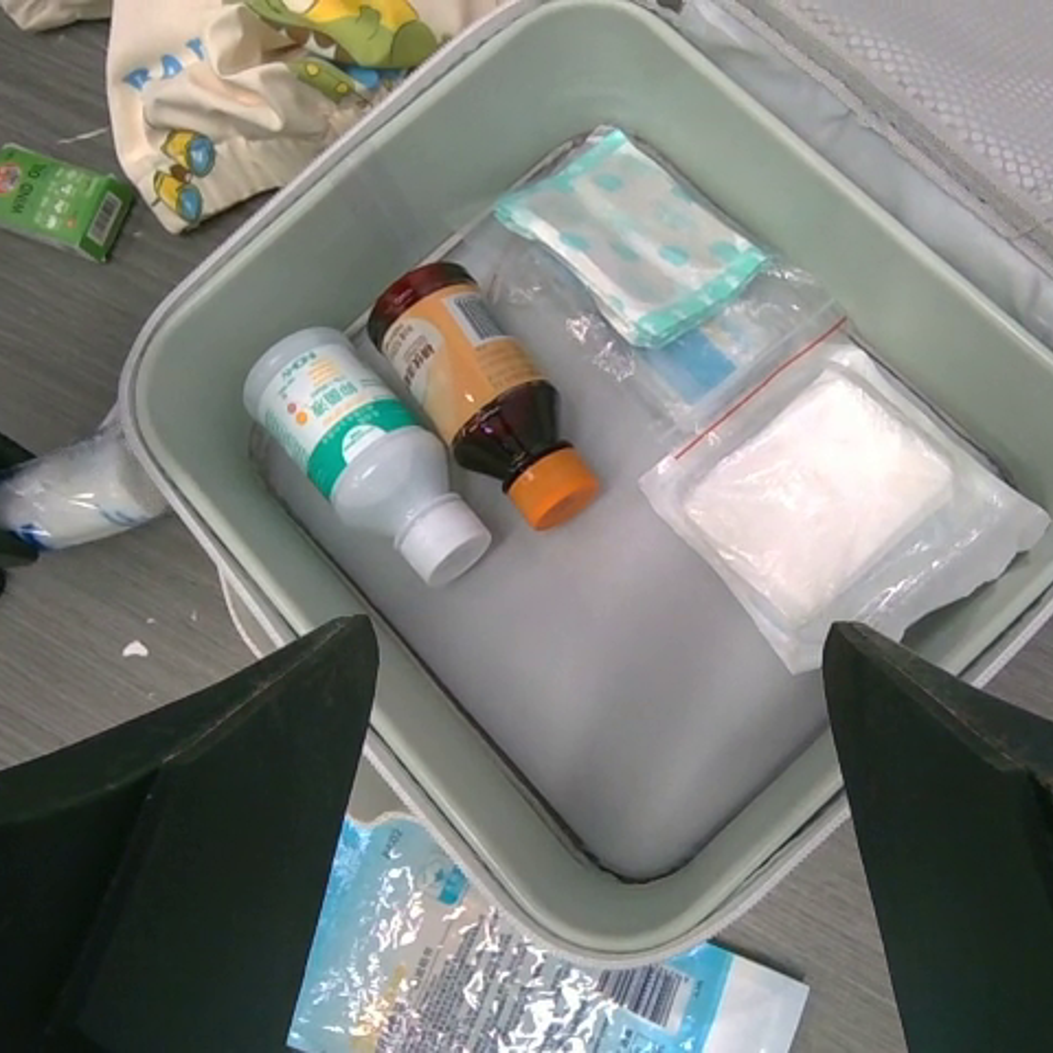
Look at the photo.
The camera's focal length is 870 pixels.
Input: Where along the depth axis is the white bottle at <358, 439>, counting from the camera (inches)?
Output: Roughly 11.6 in from the viewpoint.
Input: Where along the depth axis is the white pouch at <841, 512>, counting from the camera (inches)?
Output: Roughly 11.6 in from the viewpoint.
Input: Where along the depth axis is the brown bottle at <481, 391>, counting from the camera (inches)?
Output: Roughly 11.5 in from the viewpoint.
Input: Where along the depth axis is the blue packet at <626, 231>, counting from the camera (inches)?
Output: Roughly 12.7 in from the viewpoint.
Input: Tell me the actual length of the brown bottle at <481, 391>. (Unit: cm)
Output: About 10.4 cm.
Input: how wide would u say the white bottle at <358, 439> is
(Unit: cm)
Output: 4.3 cm
